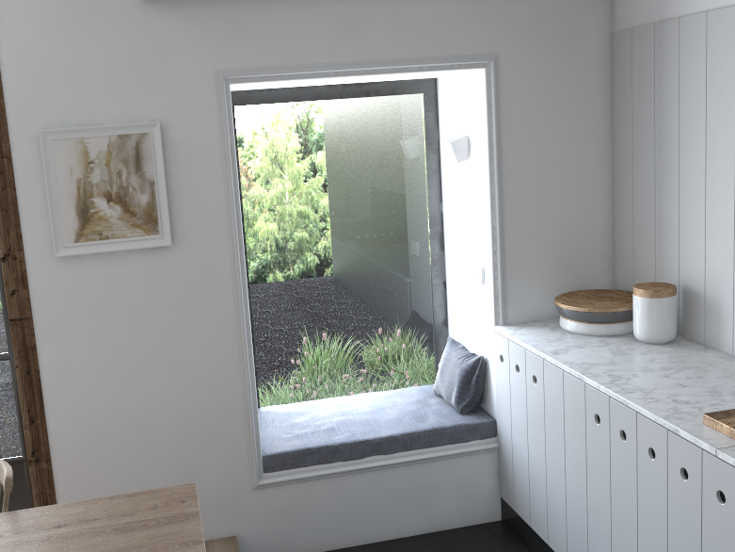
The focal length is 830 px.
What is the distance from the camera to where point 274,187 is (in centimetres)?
384

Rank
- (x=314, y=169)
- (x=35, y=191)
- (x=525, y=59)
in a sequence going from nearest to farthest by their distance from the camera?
(x=35, y=191) < (x=525, y=59) < (x=314, y=169)

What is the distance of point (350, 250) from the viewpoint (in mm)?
3989

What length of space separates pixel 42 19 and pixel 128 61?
33cm

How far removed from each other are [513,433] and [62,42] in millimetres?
2347

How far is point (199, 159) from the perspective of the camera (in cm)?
315

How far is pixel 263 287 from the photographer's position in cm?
391

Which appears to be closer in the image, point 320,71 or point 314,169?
point 320,71

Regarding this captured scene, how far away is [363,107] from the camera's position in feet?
12.8

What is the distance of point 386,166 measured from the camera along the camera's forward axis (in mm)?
3969

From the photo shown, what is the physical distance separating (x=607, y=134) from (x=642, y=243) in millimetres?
495

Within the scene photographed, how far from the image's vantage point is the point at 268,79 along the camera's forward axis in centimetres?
318

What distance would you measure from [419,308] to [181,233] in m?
1.40

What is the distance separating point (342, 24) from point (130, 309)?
4.50ft

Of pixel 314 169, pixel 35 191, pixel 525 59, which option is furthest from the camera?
pixel 314 169

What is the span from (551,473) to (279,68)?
186 cm

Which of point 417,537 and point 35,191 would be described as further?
point 417,537

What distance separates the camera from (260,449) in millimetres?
3419

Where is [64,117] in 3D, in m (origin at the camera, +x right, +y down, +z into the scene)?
(-1.12, -0.58, 3.00)

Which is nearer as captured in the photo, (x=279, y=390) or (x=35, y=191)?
(x=35, y=191)

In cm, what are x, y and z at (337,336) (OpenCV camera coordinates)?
(-15, 29, 405)

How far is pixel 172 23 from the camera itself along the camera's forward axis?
9.99 ft

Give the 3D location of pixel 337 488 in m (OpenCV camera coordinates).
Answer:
(-0.13, 0.90, 3.53)
